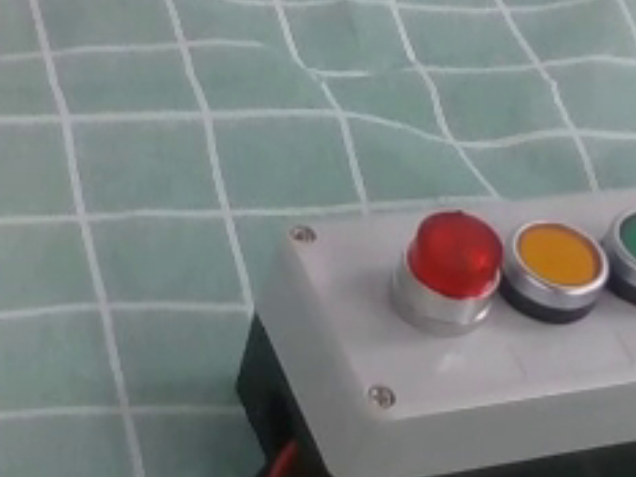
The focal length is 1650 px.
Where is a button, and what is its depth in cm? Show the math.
Pixel: (555, 268)
Endpoints: (507, 257), (600, 288)
Size in pixels = √((600 - 507)² + (288 - 257)²) = 98 px
True size ≈ 2.6 cm
Depth = focal length · true size / size in pixels = 1650 · 2.6 / 98 = 43.8 cm
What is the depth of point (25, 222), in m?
0.523
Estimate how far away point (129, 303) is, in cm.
51.0
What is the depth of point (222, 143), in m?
0.565
